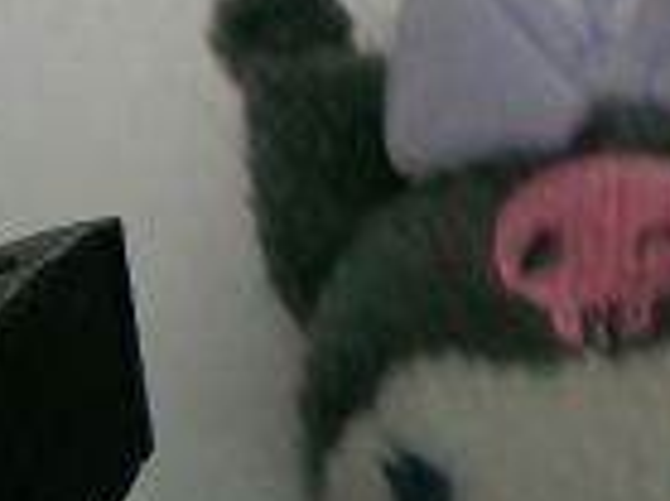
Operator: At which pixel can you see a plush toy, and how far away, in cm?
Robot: 648,435, 7 cm
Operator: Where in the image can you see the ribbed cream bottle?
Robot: I don't see the ribbed cream bottle anywhere in the frame.
